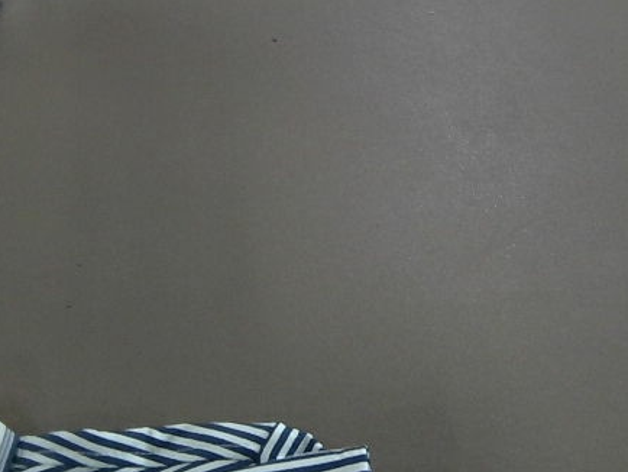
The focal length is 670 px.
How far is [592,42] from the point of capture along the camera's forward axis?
350 millimetres

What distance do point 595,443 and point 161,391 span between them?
18.9 centimetres

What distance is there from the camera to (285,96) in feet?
1.187

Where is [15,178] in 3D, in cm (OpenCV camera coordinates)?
(-15.5, -3.0, 36.2)

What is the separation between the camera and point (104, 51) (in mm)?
389

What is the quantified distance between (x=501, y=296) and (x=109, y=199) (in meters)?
0.201

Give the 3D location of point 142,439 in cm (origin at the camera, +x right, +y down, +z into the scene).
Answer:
(-7.3, 8.7, 29.3)

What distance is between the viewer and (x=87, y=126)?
36.9 centimetres

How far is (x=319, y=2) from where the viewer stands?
38.5cm

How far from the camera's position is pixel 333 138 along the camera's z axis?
34.7cm

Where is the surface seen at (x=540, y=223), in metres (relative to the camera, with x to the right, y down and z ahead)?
(0.108, -0.006, 0.313)

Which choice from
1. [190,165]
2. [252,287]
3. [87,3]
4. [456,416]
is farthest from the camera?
[87,3]

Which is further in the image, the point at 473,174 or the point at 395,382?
the point at 473,174

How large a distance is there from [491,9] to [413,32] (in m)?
0.046

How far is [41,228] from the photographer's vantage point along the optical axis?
34.8 cm

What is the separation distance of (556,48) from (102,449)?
29.7 centimetres

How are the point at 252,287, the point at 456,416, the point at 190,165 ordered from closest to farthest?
the point at 456,416 < the point at 252,287 < the point at 190,165

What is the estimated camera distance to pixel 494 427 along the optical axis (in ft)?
0.917

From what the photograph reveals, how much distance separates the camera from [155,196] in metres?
0.347

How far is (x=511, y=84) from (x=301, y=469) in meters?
0.219

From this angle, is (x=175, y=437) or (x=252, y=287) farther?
(x=252, y=287)

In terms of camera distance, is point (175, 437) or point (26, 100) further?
point (26, 100)

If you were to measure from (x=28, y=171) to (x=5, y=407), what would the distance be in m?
0.121
